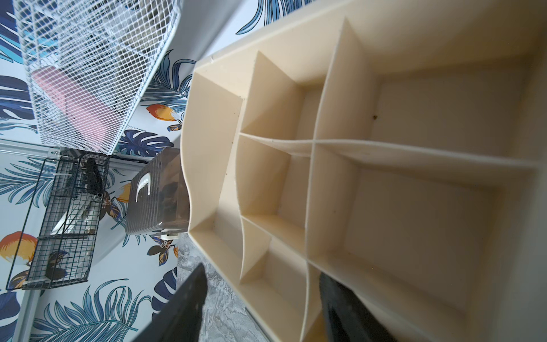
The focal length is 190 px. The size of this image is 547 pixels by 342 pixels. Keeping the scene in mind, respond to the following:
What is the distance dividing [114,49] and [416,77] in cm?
26.6

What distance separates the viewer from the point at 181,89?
46.5 centimetres

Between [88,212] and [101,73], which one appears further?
[88,212]

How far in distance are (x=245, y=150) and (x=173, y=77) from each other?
1.303 ft

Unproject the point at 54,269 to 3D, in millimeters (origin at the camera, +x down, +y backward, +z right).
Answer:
(274, -549, -605)

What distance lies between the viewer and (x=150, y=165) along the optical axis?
49.2cm

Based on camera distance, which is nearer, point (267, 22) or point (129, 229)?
point (267, 22)

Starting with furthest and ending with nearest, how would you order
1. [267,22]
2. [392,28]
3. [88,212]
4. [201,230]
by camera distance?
[88,212]
[267,22]
[201,230]
[392,28]

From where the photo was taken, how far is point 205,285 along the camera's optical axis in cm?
9.5

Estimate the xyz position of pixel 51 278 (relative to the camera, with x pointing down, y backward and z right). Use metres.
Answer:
(0.292, -0.540, -0.603)

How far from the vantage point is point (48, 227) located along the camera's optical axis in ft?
1.859

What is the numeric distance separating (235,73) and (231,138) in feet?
0.213

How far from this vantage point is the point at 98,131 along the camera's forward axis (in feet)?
1.134

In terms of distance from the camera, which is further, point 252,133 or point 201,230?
point 201,230

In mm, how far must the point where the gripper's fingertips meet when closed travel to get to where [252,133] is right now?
80

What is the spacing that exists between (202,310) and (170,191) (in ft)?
1.255

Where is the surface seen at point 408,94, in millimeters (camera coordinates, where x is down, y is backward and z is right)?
(-39, -110, 82)

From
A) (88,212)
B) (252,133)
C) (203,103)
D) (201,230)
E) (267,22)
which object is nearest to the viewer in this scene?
(252,133)

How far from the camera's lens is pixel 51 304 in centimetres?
55.8

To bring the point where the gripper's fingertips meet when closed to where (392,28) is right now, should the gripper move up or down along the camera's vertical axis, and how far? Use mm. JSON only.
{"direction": "up", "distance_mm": 108}

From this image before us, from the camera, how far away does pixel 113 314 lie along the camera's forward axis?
25.35 inches

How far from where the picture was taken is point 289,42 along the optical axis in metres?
0.110

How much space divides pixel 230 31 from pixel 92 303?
85.0cm

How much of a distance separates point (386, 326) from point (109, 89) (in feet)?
1.150

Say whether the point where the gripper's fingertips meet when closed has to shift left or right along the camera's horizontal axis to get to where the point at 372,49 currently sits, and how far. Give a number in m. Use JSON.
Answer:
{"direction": "right", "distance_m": 0.055}

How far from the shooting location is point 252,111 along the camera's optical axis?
0.418ft

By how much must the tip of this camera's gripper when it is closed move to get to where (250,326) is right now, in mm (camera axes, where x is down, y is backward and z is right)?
(295, -352, -35)
